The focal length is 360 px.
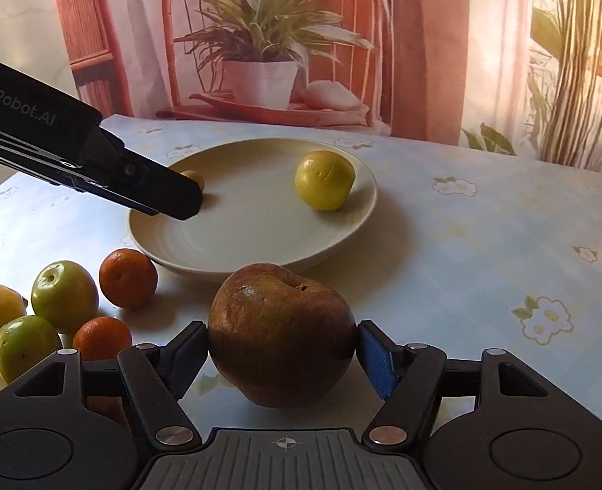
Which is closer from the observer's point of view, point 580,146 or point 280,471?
point 280,471

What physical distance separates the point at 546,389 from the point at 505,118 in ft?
1.70

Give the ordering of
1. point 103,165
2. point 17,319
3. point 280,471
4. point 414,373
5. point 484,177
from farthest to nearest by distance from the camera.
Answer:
1. point 484,177
2. point 17,319
3. point 103,165
4. point 414,373
5. point 280,471

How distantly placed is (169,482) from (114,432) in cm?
1.7

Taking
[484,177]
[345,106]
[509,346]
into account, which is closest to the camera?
[509,346]

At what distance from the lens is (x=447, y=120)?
19.83 inches

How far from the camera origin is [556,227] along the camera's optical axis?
10.29 inches

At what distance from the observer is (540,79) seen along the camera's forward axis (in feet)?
1.29

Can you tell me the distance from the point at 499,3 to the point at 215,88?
0.50 metres

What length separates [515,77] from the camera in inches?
16.26

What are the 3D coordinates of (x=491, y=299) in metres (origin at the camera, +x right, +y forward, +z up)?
(0.123, 0.209, -0.035)

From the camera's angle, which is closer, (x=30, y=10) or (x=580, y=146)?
(x=580, y=146)

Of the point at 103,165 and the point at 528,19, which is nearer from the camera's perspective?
the point at 103,165

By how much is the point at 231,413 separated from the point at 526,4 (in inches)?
22.13

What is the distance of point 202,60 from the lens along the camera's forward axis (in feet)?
1.89

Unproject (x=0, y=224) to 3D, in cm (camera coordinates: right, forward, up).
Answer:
(-36.1, 32.6, 2.5)

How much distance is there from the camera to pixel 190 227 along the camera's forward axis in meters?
0.28

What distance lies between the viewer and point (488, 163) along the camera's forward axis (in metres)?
0.36

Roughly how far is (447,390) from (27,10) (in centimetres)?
119.0

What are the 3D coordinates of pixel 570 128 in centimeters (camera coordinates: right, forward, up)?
(40.8, 41.3, 17.3)

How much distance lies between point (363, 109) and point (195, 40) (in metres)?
0.32

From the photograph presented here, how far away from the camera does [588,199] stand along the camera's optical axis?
0.30m

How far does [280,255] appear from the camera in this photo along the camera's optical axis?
0.25 m
